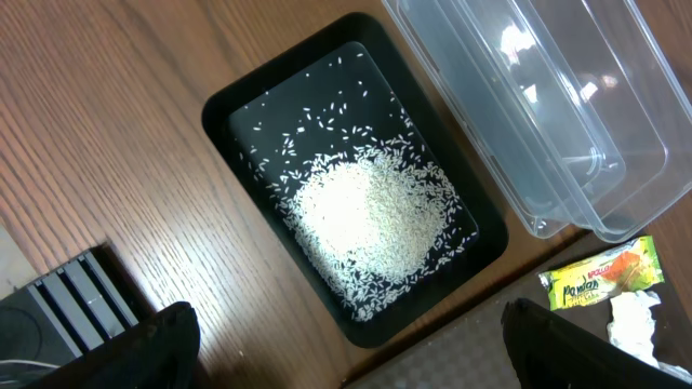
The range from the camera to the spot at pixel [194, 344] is 0.094 m.
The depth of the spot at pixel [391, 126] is 0.362 m.
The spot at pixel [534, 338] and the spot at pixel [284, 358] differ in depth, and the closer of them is the spot at pixel [534, 338].
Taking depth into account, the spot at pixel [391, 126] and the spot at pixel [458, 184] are 0.093 m apart.
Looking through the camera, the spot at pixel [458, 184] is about 0.371 m away.
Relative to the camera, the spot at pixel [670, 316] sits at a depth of 0.408 m.
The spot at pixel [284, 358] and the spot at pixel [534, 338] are 0.315 m apart.
